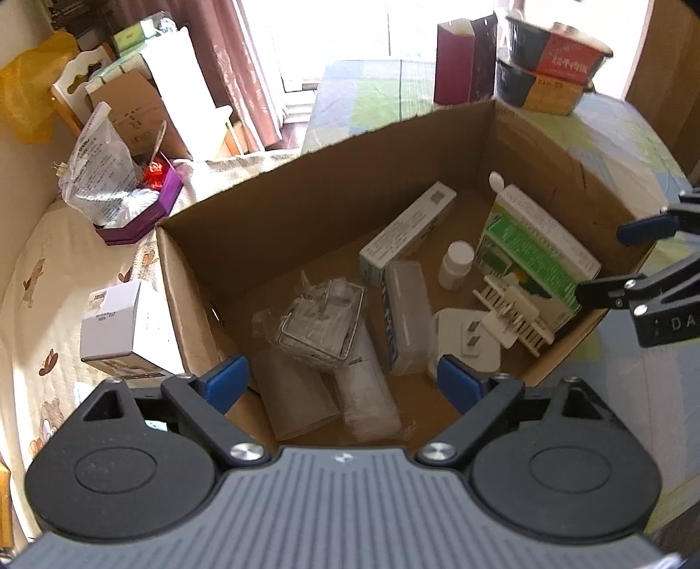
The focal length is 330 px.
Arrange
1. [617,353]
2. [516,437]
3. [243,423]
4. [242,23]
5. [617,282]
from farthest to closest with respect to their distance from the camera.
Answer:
[242,23]
[617,353]
[243,423]
[617,282]
[516,437]

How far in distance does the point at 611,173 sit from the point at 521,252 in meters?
0.343

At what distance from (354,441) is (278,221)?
19.0 cm

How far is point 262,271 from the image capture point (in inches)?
11.96

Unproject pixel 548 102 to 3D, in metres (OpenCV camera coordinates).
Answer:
(0.365, -0.312, 0.429)

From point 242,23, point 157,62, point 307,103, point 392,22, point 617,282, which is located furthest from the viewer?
point 307,103

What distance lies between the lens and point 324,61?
1559 millimetres

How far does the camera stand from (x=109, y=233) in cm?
74.3

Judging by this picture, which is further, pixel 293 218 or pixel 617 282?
pixel 293 218

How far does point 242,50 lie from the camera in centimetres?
114.2

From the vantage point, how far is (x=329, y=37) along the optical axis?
1.424 metres

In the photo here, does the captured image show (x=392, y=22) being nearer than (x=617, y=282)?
No

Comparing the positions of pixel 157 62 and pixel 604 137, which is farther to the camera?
pixel 157 62

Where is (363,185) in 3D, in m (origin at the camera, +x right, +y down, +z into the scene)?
(0.018, -0.083, 0.283)

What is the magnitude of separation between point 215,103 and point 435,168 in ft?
4.532

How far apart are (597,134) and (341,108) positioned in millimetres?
488

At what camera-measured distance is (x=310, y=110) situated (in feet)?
5.616

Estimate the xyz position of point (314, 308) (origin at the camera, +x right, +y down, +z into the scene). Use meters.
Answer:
(-0.023, 0.024, 0.259)

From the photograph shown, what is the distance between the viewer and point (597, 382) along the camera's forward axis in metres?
0.237

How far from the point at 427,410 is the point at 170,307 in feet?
0.694

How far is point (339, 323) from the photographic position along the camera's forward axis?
0.255 m

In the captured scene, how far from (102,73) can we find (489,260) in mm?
1179

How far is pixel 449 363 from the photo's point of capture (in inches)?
4.97
